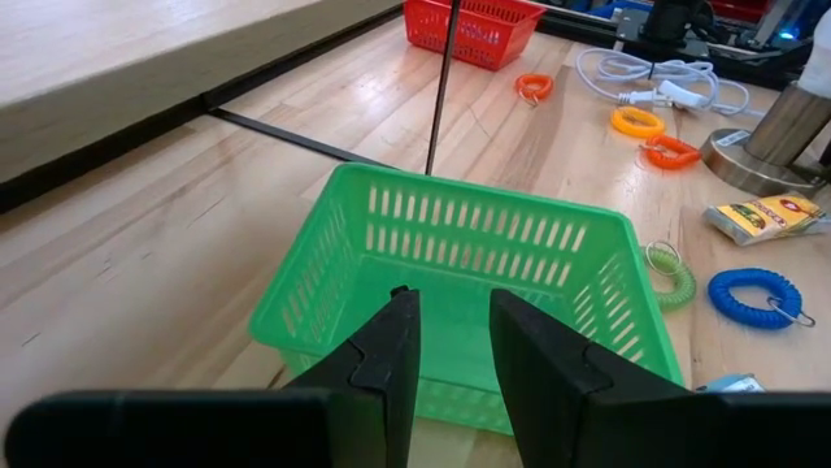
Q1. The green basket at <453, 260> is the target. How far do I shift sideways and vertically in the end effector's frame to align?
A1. 1.0 cm right, 4.1 cm down

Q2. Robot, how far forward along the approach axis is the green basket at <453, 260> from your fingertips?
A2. 13.1 cm

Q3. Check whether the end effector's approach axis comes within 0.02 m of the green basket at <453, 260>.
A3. nope

